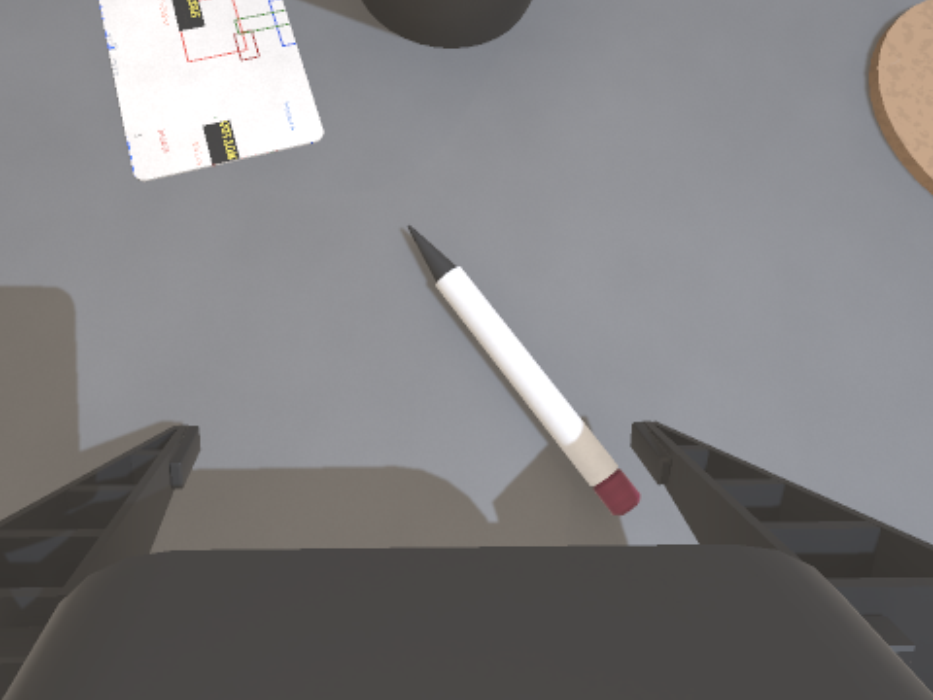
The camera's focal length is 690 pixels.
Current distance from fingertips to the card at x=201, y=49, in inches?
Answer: 5.1
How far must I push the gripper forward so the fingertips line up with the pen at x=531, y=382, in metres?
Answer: 0.017
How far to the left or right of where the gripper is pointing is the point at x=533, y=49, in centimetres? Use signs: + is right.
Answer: 4.1
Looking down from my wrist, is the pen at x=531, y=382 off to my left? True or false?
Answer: false
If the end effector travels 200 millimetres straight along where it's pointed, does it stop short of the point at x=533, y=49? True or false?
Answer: false
